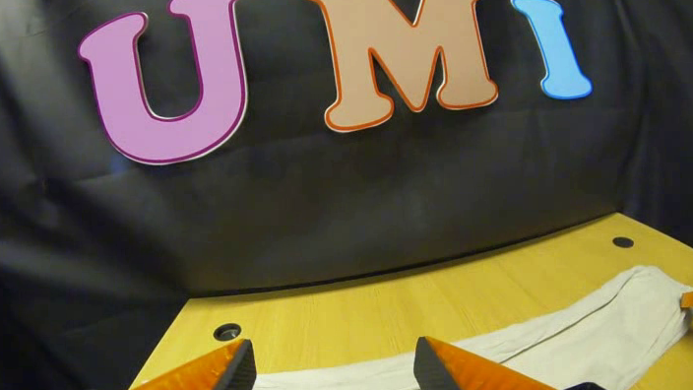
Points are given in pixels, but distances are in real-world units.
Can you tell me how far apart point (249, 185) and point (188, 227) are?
15.4 cm

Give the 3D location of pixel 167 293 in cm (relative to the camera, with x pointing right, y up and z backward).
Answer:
(-38.7, -24.2, -57.4)

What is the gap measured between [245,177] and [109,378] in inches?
33.63

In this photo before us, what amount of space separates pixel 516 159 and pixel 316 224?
434 mm

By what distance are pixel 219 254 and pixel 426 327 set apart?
0.415m

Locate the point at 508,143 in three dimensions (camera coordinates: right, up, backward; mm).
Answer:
(328, 121, -571)

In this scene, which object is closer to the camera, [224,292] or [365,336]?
[365,336]

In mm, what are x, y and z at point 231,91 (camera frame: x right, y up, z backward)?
(-182, 192, -459)

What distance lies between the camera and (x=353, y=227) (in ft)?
1.920

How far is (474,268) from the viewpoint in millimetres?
625

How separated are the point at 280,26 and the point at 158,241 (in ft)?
1.628

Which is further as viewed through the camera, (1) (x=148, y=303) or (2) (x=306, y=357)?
(1) (x=148, y=303)

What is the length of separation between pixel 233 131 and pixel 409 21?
37.7 centimetres

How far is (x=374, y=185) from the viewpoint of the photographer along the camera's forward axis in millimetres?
562

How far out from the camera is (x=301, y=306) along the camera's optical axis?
0.596 meters

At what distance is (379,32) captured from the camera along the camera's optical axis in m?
0.469

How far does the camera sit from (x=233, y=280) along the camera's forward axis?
0.602 meters

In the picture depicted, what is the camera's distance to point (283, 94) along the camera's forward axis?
480 millimetres

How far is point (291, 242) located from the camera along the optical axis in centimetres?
58.1

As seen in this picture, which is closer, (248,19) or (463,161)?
(248,19)

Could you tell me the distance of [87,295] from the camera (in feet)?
1.659
